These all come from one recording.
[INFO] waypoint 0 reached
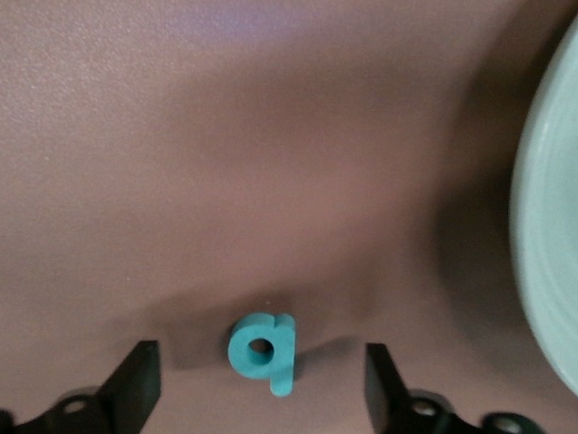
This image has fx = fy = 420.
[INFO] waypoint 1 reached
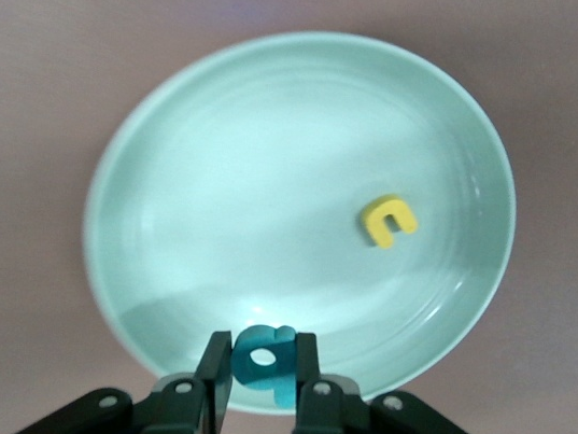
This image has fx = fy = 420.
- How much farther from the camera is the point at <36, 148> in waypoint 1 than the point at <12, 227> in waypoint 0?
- 4.5 cm
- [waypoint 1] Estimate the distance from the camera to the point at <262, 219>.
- approximately 21.0 cm
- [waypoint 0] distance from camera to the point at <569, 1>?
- approximately 12.3 cm
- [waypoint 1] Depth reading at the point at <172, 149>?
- approximately 18.5 cm
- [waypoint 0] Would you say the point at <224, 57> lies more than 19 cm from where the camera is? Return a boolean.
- false
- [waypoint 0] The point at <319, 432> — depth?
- approximately 17.5 cm
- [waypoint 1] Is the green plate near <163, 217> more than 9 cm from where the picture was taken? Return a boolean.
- true
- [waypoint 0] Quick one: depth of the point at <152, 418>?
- approximately 17.0 cm
